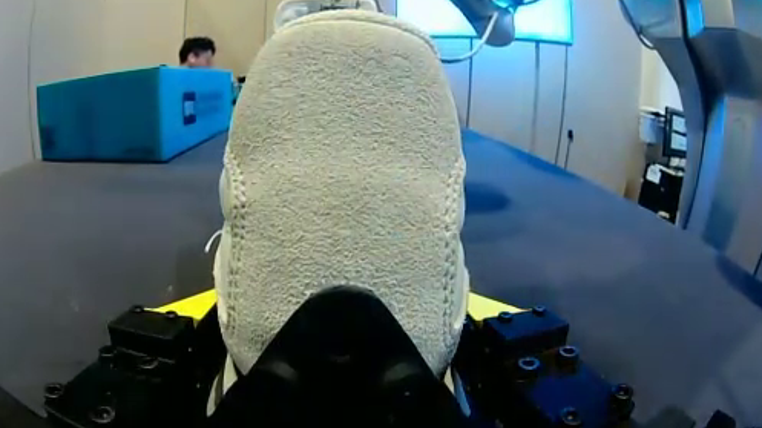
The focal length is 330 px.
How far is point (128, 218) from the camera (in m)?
0.242
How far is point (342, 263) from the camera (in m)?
0.078
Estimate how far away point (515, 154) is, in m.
0.558
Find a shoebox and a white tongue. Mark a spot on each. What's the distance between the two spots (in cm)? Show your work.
Shoebox: pixel (151, 114), depth ≈ 40.6 cm
White tongue: pixel (341, 180), depth ≈ 8.2 cm
Difference in the image plane ≈ 28.5 cm
Depth difference = 40.6 − 8.2 = 32.4 cm
Total distance = √(difference in the image plane² + depth difference²) = √(28.5² + 32.4²) = 43.2 cm
